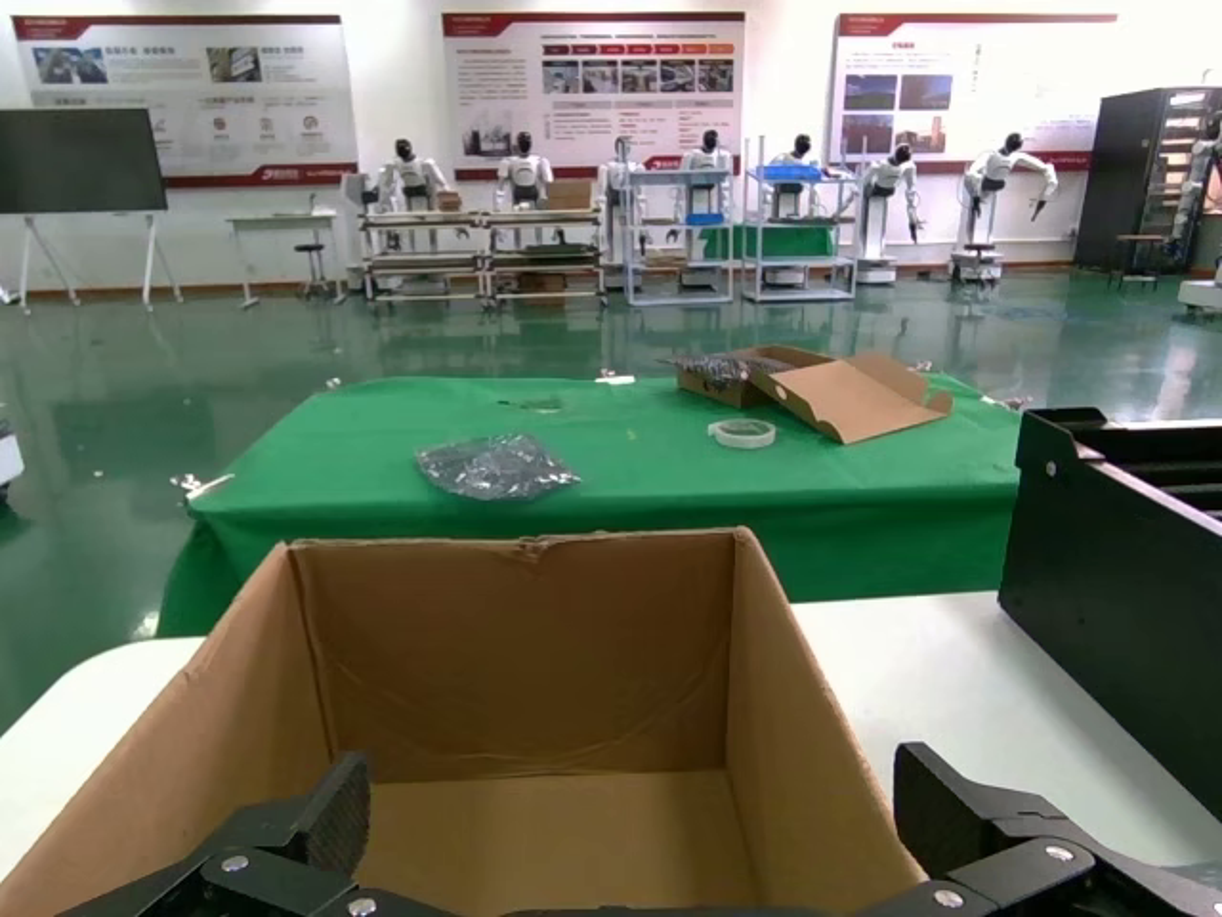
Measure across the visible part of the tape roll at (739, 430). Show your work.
Actual size ≈ 9.3 cm
Edges: (709, 434), (776, 434)
Size in the image = 776 - 709 = 67 px
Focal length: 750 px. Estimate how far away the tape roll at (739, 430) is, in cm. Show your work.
Depth = focal length × actual size / size in the image = 750 × 9.3 / 67 = 104.1 cm
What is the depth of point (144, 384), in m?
4.35
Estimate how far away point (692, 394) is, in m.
1.30
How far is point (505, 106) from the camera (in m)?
6.68
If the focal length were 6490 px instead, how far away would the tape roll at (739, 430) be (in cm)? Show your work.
Depth = focal length × actual size / size in the image = 6490 × 9.3 / 67 = 900.9 cm
